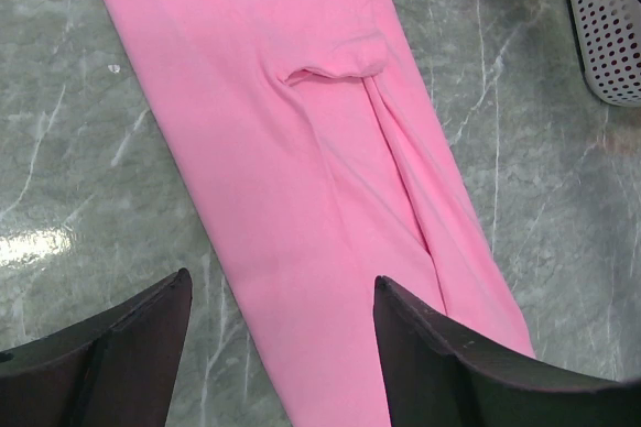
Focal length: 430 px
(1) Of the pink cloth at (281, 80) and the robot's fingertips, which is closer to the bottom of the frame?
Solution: The robot's fingertips.
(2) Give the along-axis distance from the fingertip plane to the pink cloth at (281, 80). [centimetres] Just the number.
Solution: 22.1
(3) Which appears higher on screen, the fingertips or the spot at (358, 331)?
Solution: The fingertips.
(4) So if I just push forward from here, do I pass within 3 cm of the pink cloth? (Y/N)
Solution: N.
